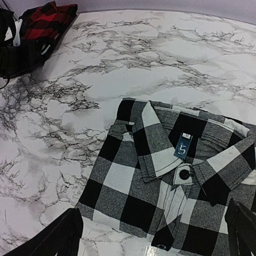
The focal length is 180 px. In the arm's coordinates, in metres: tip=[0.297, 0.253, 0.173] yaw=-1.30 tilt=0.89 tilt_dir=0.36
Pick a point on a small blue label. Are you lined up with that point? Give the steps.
Small blue label: pixel (183, 147)
Spot straight below the gripper: (162, 211)
Offset right in the image ~ 0.030 m
Offset up in the image ~ 0.079 m
Image right, in the arm's axes = (cos(yaw), sin(yaw)) = (cos(-1.30), sin(-1.30)) = (0.267, -0.964)
Image up, in the arm's axes = (-sin(yaw), cos(yaw)) = (0.964, 0.267)
Move = offset right * image right + offset up * image up = 0.030 * (0.267, -0.964) + 0.079 * (0.964, 0.267) = (0.084, -0.008) m
New position = tip + move = (0.297, 0.253) + (0.084, -0.008) = (0.381, 0.245) m
Distance to move = sqrt(0.084**2 + (-0.008)**2) = 0.084 m
Lined up (within 0.02 m)? 0.084 >= 0.02, so no
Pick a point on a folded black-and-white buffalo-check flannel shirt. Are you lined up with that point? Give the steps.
Folded black-and-white buffalo-check flannel shirt: pixel (158, 182)
Spot straight below the gripper: (162, 211)
Offset right in the image ~ -0.003 m
Offset up in the image ~ 0.037 m
Image right, in the arm's axes = (cos(yaw), sin(yaw)) = (cos(-1.30), sin(-1.30)) = (0.267, -0.964)
Image up, in the arm's axes = (-sin(yaw), cos(yaw)) = (0.964, 0.267)
Move = offset right * image right + offset up * image up = -0.003 * (0.267, -0.964) + 0.037 * (0.964, 0.267) = (0.035, 0.013) m
New position = tip + move = (0.297, 0.253) + (0.035, 0.013) = (0.332, 0.266) m
Distance to move = sqrt(0.035**2 + 0.013**2) = 0.037 m
Lined up (within 0.02 m)? 0.037 >= 0.02, so no
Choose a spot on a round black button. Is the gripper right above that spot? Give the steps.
Round black button: pixel (184, 173)
Spot straight below the gripper: (162, 211)
Offset right in the image ~ 0.030 m
Offset up in the image ~ 0.047 m
Image right, in the arm's axes = (cos(yaw), sin(yaw)) = (cos(-1.30), sin(-1.30)) = (0.267, -0.964)
Image up, in the arm's axes = (-sin(yaw), cos(yaw)) = (0.964, 0.267)
Move = offset right * image right + offset up * image up = 0.030 * (0.267, -0.964) + 0.047 * (0.964, 0.267) = (0.053, -0.016) m
New position = tip + move = (0.297, 0.253) + (0.053, -0.016) = (0.350, 0.237) m
Distance to move = sqrt(0.053**2 + (-0.016)**2) = 0.055 m
Lined up (within 0.02 m)? 0.055 >= 0.02, so no
